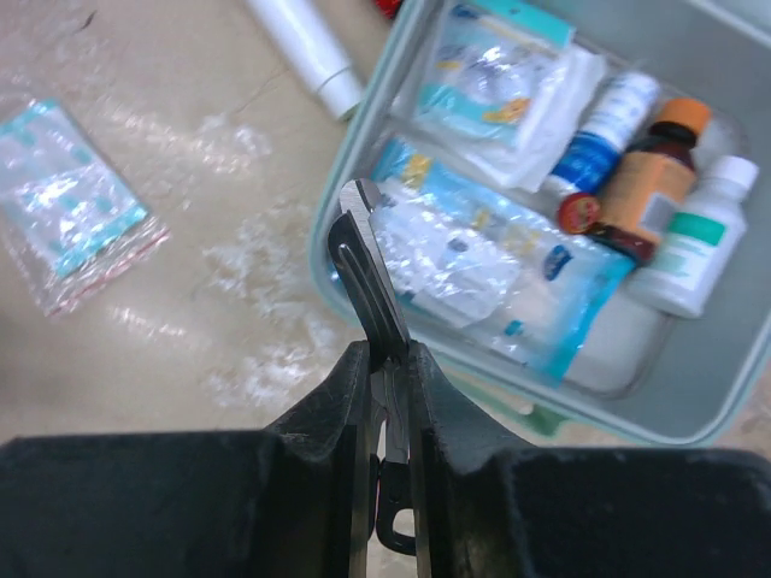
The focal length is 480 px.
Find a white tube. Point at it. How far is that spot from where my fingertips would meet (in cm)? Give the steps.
Where the fingertips would meet: pixel (390, 353), depth: about 14.9 cm
White tube: pixel (293, 23), depth: about 26.8 cm
Ahead = object depth - fingertip depth = 26.8 - 14.9 = 11.9 cm
Right of the fingertips: about -5.7 cm
Down from the fingertips: about -17.4 cm
Total distance = sqrt(ahead^2 + right^2 + down^2) = sqrt(11.9^2 + (-5.7)^2 + (-17.4)^2) = 21.8 cm
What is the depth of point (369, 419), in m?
0.112
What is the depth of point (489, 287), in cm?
29.5
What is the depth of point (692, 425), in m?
0.267
